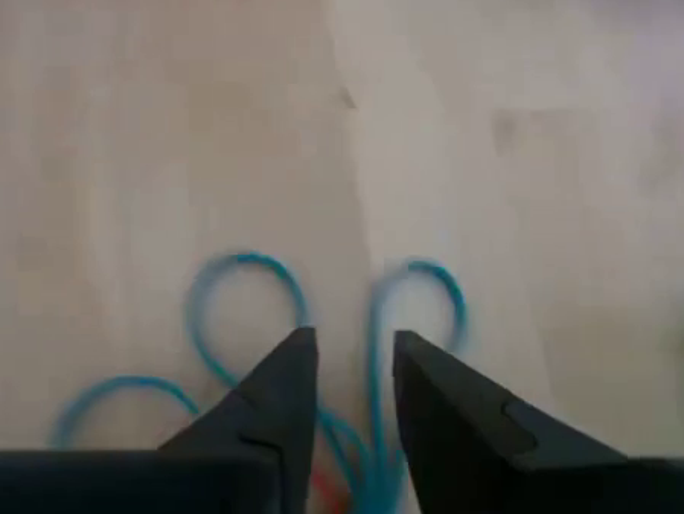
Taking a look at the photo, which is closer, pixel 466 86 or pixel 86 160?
pixel 86 160

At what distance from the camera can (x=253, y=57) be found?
0.145 m

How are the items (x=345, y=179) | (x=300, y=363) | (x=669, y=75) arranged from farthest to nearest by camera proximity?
(x=669, y=75)
(x=345, y=179)
(x=300, y=363)

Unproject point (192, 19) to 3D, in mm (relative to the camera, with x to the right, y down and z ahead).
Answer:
(-44, -70, 144)

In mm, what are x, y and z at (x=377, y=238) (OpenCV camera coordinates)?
(9, -5, 139)

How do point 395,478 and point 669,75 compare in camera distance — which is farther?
point 669,75

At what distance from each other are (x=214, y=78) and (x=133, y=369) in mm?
84

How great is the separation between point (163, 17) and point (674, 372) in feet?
0.597

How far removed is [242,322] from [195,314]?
0.48 inches

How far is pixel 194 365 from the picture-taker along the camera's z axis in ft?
0.396

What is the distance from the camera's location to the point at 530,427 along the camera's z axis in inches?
2.59

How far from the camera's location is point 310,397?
8.0cm

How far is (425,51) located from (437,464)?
0.414 ft

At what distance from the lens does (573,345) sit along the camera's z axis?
14.4 centimetres

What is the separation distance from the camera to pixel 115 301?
4.74 inches

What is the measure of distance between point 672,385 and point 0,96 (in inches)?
8.06

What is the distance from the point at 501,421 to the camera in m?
0.067

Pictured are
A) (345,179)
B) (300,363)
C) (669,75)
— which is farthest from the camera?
(669,75)

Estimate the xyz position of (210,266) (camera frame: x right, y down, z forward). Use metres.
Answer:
(-0.034, 0.002, 0.128)

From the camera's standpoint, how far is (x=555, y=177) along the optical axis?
0.513 ft

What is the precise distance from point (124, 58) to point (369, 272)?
0.301ft

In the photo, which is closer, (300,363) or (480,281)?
(300,363)

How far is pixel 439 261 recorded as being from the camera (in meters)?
0.141
